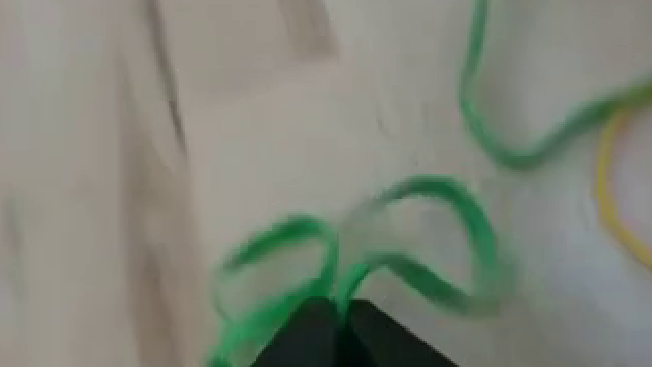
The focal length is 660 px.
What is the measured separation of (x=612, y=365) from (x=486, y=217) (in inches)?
1.45

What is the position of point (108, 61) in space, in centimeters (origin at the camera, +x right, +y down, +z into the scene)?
(-6.0, -3.4, 18.0)

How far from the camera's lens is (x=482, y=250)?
139mm

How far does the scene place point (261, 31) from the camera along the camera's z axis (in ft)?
0.551

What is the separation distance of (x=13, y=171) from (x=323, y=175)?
0.092 metres

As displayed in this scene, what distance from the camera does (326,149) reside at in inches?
6.08

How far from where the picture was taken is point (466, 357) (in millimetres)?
134

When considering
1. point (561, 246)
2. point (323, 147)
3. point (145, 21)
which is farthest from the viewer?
point (145, 21)

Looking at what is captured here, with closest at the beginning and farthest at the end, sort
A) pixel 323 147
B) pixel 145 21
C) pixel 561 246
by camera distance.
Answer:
pixel 561 246
pixel 323 147
pixel 145 21

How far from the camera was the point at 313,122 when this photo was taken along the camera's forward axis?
0.515 feet

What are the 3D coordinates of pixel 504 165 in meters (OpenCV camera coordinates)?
(0.037, -0.004, 0.142)

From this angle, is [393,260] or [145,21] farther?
[145,21]

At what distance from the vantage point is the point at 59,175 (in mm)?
175

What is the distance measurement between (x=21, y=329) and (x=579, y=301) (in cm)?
13.6

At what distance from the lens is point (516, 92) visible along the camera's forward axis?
0.476ft

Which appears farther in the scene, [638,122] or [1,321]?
[1,321]

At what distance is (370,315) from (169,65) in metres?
0.103

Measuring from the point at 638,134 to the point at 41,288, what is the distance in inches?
5.75

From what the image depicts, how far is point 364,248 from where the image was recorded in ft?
0.478

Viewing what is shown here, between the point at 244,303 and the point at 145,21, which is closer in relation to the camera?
the point at 244,303

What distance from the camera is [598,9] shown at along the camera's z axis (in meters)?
0.145

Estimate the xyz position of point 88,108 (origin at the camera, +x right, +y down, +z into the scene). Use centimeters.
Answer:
(-6.6, -2.1, 17.8)

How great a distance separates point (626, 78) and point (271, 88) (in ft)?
0.257
